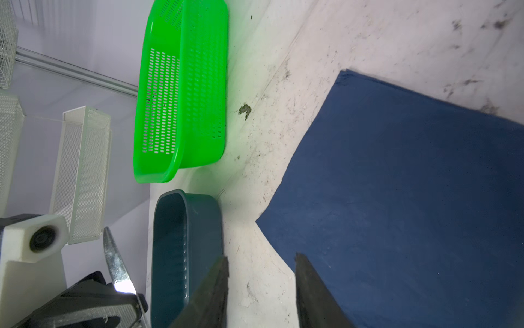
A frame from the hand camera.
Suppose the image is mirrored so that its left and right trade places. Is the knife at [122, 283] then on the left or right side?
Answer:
right
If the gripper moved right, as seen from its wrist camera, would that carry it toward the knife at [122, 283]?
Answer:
no
